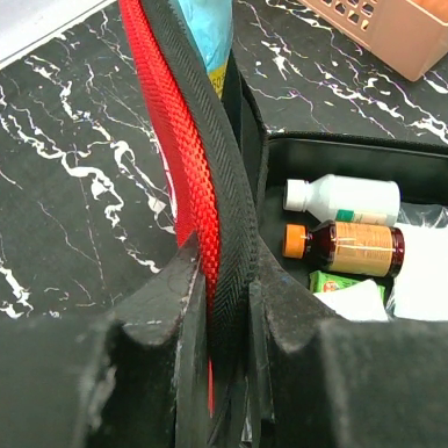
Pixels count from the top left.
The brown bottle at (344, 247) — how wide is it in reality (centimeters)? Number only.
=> 4.1
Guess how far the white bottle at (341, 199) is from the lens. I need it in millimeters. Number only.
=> 405
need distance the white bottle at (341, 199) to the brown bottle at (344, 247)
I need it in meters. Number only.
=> 0.047
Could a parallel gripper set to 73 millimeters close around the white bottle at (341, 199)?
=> yep
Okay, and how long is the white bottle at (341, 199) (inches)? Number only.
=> 4.0
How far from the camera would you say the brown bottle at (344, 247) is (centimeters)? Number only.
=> 38.1
